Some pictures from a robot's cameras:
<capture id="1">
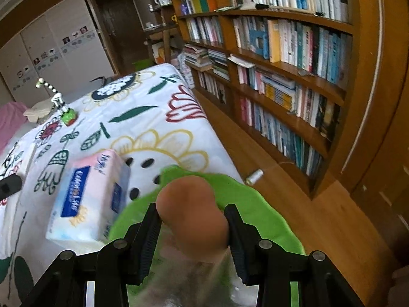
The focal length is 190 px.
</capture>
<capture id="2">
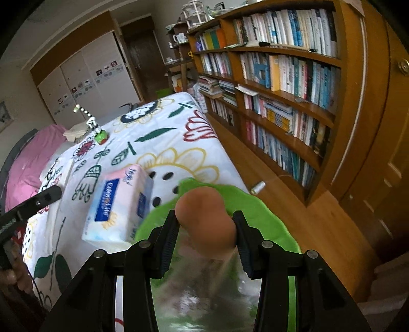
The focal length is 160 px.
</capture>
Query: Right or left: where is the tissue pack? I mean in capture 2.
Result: left
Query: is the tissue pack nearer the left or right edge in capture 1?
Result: left
